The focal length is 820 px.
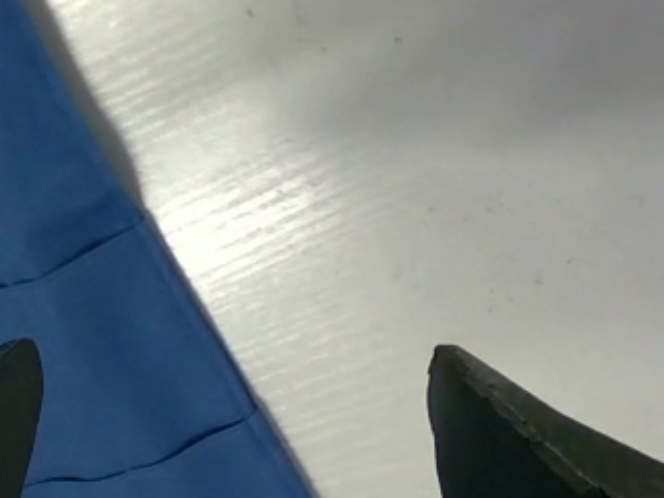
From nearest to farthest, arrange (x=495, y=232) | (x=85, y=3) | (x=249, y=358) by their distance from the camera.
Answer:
(x=85, y=3)
(x=495, y=232)
(x=249, y=358)

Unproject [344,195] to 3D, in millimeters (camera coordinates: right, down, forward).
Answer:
(3, -13, 202)

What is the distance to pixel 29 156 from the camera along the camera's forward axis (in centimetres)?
19.8

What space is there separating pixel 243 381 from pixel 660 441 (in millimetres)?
116

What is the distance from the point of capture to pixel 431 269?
20.9cm

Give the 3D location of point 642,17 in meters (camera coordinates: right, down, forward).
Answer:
(0.066, -0.050, 0.181)

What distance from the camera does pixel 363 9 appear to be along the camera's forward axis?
0.598 ft

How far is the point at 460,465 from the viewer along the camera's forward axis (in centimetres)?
12.7

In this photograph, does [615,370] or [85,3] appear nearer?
[85,3]

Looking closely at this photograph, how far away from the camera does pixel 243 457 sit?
9.34 inches

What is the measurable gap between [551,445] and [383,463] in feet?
0.483

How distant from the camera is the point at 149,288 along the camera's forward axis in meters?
0.214

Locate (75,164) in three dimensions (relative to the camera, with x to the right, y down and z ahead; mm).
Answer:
(-64, -21, 198)

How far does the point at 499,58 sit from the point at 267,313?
87mm

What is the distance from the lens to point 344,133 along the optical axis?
0.195 m

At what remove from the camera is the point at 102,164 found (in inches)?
7.78

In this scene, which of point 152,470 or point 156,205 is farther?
point 152,470

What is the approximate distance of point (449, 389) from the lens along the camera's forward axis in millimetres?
134

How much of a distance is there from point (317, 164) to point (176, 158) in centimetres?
3.5

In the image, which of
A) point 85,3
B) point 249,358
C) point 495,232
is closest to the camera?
point 85,3

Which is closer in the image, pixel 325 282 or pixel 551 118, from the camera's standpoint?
pixel 551 118

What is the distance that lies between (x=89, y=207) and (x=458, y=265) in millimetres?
95

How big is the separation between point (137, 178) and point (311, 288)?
0.174 ft
